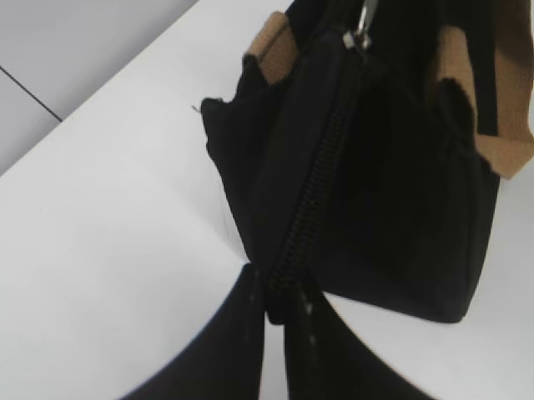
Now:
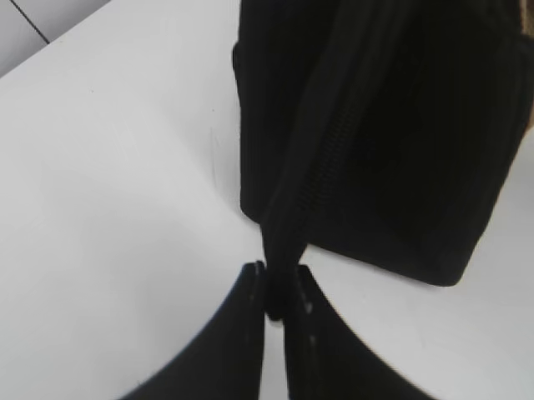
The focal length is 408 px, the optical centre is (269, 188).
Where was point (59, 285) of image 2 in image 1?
[78, 372]
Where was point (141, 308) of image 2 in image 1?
hidden
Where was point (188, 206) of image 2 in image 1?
[194, 275]
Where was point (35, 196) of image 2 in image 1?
[49, 285]
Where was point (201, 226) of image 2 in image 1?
[208, 294]
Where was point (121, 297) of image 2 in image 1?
[138, 377]
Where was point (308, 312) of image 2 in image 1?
on the gripper
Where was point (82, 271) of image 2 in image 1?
[98, 355]
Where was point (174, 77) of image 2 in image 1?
[169, 153]
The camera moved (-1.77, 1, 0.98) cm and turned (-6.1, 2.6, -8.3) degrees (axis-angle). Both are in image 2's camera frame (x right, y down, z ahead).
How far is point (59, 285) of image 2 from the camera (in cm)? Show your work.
Match in image 1: (78, 372)
Lens distortion: small
Without the rotation = (78, 372) rotated by (6.1, -2.6, 8.3) degrees = (41, 296)
Shift in x = 41 − 59 = -18 px
Pixels from centre = 41 − 269 = -228 px
Depth = (focal length × move right − pixels from centre × move ahead) ÷ shift = (408 × (-1.77) − (-228) × 0.98) ÷ (-18) = (-722.16 − (-223.44)) ÷ (-18) = -498.72 ÷ (-18) = 27.7 cm
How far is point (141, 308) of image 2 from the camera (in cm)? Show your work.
Match in image 1: hidden, so can't triangulate
Depth ≈ 27.3 cm
